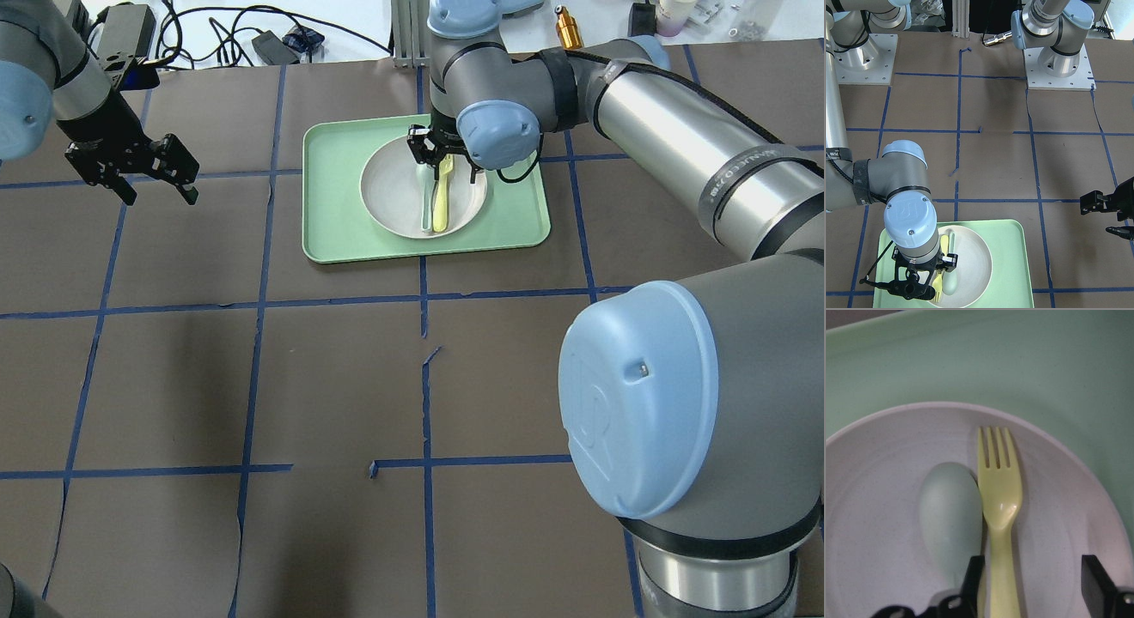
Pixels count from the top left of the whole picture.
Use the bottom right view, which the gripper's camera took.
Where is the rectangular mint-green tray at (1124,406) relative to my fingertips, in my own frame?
5.4 centimeters right, 9.0 centimeters up, 2.2 centimeters forward.

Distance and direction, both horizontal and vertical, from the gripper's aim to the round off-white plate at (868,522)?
9.6 centimeters left, 2.2 centimeters up.

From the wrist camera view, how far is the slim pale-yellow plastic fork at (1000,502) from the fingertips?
4.1 centimeters.

